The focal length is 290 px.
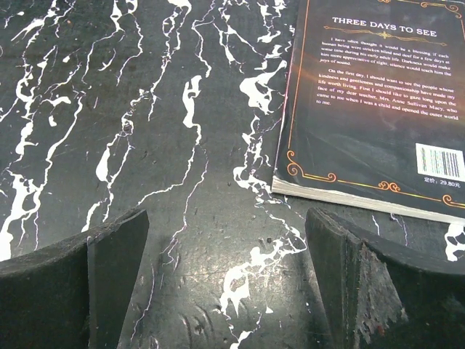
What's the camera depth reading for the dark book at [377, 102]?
206 millimeters, roughly.

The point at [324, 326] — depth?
Approximately 159 millimeters.

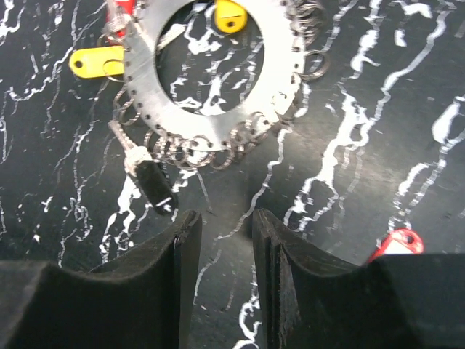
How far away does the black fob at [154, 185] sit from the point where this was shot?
Estimated at 231 millimeters.

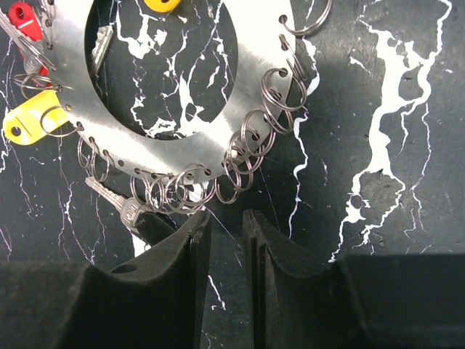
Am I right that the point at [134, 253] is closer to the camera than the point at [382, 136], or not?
nope

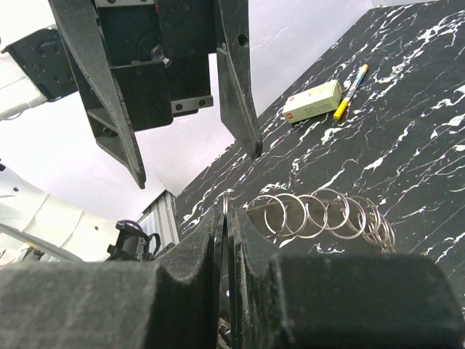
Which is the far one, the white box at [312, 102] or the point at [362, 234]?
The white box at [312, 102].

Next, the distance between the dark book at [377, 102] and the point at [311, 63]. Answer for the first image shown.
58 millimeters or so.

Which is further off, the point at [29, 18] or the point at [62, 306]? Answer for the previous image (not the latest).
the point at [29, 18]

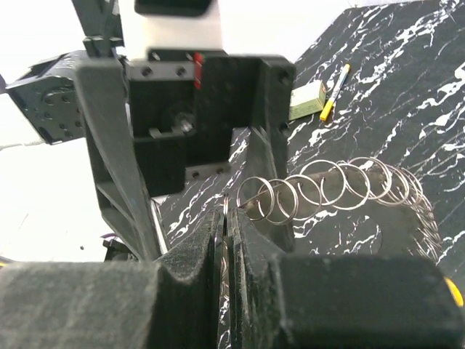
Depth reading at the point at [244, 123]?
201 millimeters from the camera.

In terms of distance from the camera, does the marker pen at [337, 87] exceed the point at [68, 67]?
yep

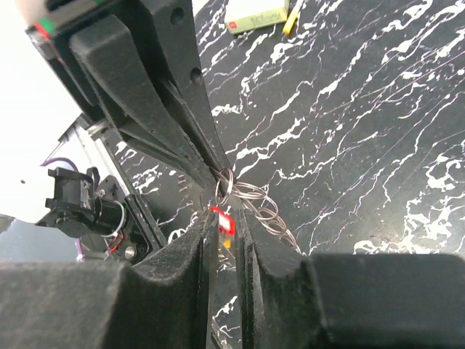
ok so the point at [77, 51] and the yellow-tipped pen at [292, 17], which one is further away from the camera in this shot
The yellow-tipped pen at [292, 17], by depth.

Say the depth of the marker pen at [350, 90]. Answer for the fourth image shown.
Estimated at 544 millimeters.

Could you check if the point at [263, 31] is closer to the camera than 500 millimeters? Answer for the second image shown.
yep

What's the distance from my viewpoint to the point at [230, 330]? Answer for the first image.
Somewhere near 157 millimeters.

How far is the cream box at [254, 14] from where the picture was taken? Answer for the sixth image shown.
497 millimeters.

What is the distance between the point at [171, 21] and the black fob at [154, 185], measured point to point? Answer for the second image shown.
They're about 131 millimeters apart.

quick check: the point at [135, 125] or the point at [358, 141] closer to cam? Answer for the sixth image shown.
The point at [135, 125].

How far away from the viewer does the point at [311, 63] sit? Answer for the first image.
Estimated at 221 millimeters.

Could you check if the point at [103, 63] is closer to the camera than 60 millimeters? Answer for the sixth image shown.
nope

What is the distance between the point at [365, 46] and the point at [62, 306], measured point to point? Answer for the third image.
Roughly 140 millimeters in a straight line.

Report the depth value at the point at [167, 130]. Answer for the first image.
Depth: 216 millimeters.

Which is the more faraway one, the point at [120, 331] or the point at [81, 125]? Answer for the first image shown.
The point at [81, 125].

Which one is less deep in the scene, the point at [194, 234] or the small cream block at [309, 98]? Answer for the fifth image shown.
It's the point at [194, 234].

